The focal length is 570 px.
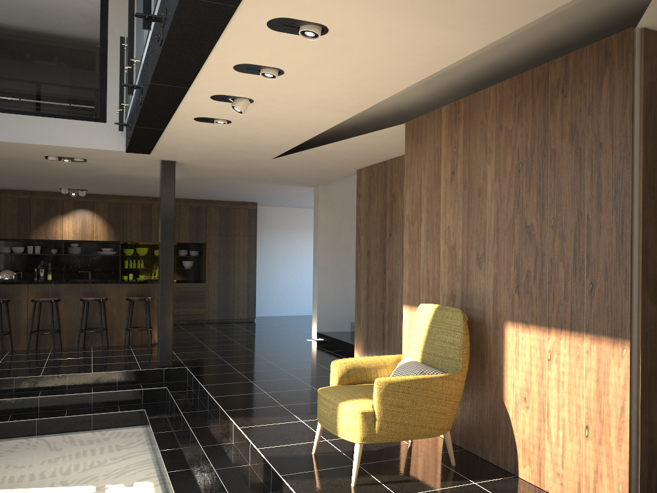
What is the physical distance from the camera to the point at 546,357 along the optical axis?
3.56 metres

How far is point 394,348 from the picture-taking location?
6972 mm

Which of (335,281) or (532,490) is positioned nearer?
(532,490)

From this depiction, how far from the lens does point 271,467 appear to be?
3927 mm

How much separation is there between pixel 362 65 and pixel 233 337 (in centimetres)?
731

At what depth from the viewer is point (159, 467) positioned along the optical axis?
17.2ft

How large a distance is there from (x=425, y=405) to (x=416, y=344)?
703 mm

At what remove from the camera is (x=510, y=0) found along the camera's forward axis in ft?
9.00

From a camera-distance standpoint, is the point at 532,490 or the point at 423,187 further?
the point at 423,187

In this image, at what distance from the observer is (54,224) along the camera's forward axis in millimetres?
11339

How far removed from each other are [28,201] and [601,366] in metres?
11.0

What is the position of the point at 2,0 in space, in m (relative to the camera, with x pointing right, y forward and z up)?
(-14.60, 25.50, 11.35)

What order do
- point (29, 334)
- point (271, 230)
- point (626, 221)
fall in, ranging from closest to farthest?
point (626, 221)
point (29, 334)
point (271, 230)

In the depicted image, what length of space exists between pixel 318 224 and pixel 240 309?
3824 millimetres

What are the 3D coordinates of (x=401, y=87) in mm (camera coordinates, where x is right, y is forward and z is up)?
(538, 4163, 1219)

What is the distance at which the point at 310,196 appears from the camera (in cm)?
1151

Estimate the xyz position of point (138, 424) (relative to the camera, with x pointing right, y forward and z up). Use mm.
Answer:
(-2219, 6636, -1986)

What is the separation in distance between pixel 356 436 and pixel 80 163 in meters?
5.98

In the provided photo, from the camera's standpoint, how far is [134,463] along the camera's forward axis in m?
5.43

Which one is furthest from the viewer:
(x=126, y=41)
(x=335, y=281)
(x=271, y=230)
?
(x=271, y=230)

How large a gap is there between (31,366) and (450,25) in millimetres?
6703

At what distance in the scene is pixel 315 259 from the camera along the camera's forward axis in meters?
10.0

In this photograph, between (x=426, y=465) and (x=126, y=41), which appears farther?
(x=126, y=41)
